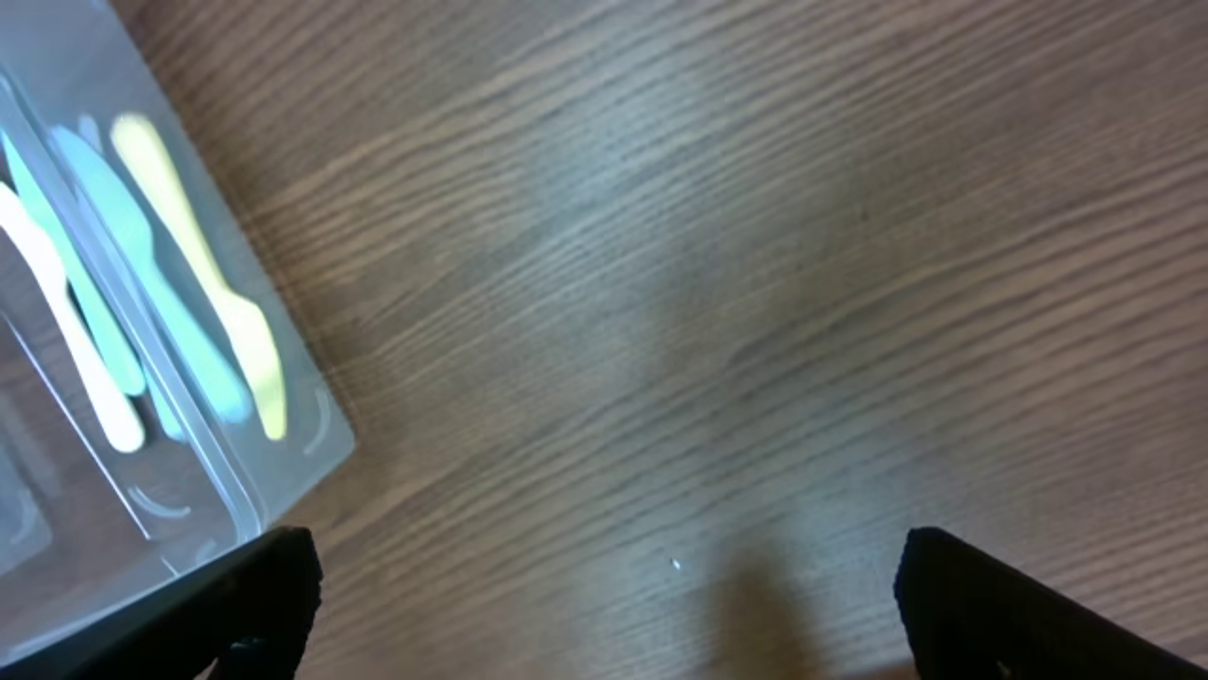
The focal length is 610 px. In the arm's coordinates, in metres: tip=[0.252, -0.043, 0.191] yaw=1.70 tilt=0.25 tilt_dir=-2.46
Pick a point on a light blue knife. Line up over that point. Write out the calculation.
Light blue knife: at (123, 218)
Going straight down, the gripper lands at: (658, 321)
Gap right in the picture: about -0.276 m
Gap up in the picture: about 0.048 m
Picture right, in the arm's axes = (cos(yaw), sin(yaw)) = (cos(1.70), sin(1.70)) = (-0.129, 0.992)
Picture up, in the arm's axes = (-sin(yaw), cos(yaw)) = (-0.992, -0.129)
Move = gap right * picture right + gap up * picture up = -0.276 * (-0.129, 0.992) + 0.048 * (-0.992, -0.129) = (-0.012, -0.280) m
New position = tip + move = (0.252, -0.043) + (-0.012, -0.280) = (0.240, -0.323) m
Length of the move = sqrt((-0.012)^2 + (-0.280)^2) = 0.280 m
Lined up to begin with (within 0.02 m)? 0.280 >= 0.02, so no
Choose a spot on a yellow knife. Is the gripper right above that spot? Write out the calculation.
Yellow knife: at (140, 148)
Going straight down, the gripper lands at: (658, 321)
Gap right in the picture: about -0.255 m
Gap up in the picture: about 0.081 m
Picture right, in the arm's axes = (cos(yaw), sin(yaw)) = (cos(1.70), sin(1.70)) = (-0.129, 0.992)
Picture up, in the arm's axes = (-sin(yaw), cos(yaw)) = (-0.992, -0.129)
Move = gap right * picture right + gap up * picture up = -0.255 * (-0.129, 0.992) + 0.081 * (-0.992, -0.129) = (-0.047, -0.263) m
New position = tip + move = (0.252, -0.043) + (-0.047, -0.263) = (0.205, -0.306) m
Length of the move = sqrt((-0.047)^2 + (-0.263)^2) = 0.267 m
Lined up (within 0.02 m)? 0.267 >= 0.02, so no
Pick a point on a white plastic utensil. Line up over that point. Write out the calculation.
White plastic utensil: at (119, 422)
Going straight down, the gripper lands at: (658, 321)
Gap right in the picture: about -0.299 m
Gap up in the picture: about -0.065 m
Picture right, in the arm's axes = (cos(yaw), sin(yaw)) = (cos(1.70), sin(1.70)) = (-0.129, 0.992)
Picture up, in the arm's axes = (-sin(yaw), cos(yaw)) = (-0.992, -0.129)
Move = gap right * picture right + gap up * picture up = -0.299 * (-0.129, 0.992) + (-0.065) * (-0.992, -0.129) = (0.103, -0.288) m
New position = tip + move = (0.252, -0.043) + (0.103, -0.288) = (0.355, -0.331) m
Length of the move = sqrt(0.103^2 + (-0.288)^2) = 0.306 m
Lined up to begin with (within 0.02 m)? 0.306 >= 0.02, so no
